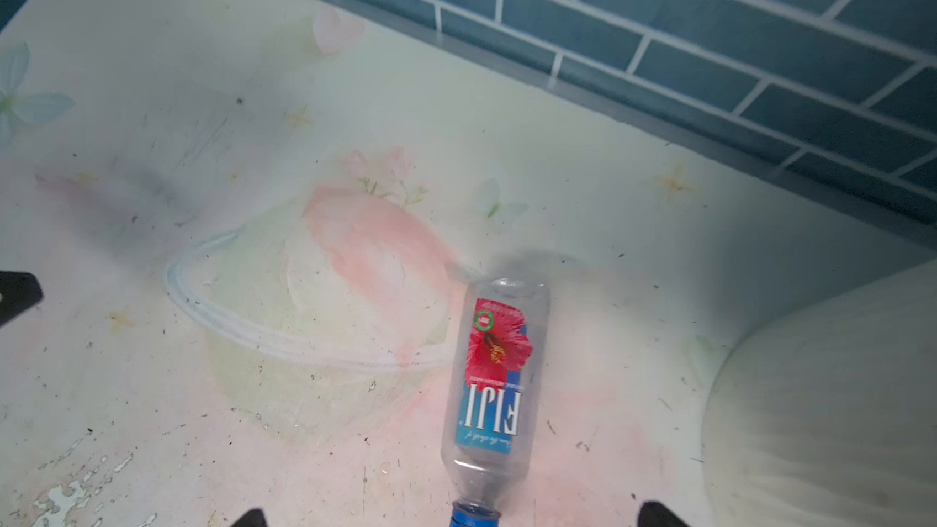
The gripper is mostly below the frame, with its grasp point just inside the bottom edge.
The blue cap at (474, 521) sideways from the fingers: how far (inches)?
From here, 0.7 in right.

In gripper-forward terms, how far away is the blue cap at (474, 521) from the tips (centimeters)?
The blue cap at (474, 521) is 8.7 cm ahead.

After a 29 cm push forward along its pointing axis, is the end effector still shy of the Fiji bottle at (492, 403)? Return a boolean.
False

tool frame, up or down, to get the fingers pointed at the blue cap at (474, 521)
In the gripper's frame, the vertical direction toward the blue cap at (474, 521) is down.

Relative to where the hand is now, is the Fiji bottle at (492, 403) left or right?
Right, I think.

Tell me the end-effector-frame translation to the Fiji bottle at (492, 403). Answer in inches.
It's 1.2 in right, 2.8 in down and 5.1 in forward.

